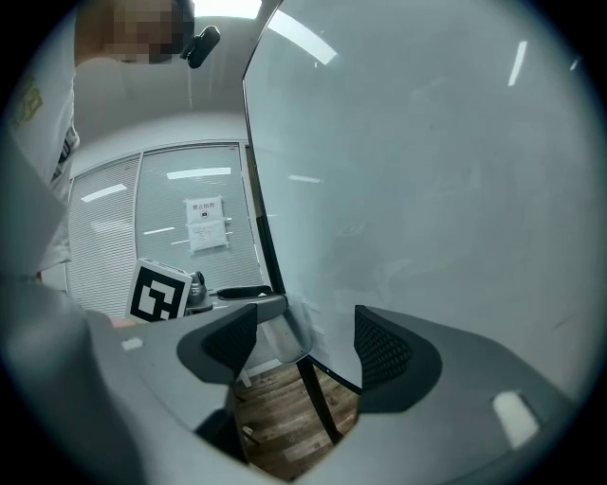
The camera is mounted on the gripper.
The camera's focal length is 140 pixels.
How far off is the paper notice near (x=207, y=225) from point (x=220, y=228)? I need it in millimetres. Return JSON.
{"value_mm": 117}
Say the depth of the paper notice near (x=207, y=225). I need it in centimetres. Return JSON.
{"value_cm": 108.6}
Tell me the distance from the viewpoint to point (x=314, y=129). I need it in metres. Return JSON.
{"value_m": 0.139}
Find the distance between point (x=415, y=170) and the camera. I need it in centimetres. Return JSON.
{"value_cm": 7.5}
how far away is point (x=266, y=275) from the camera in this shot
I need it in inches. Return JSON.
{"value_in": 49.6}
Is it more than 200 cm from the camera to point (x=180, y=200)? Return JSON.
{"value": false}
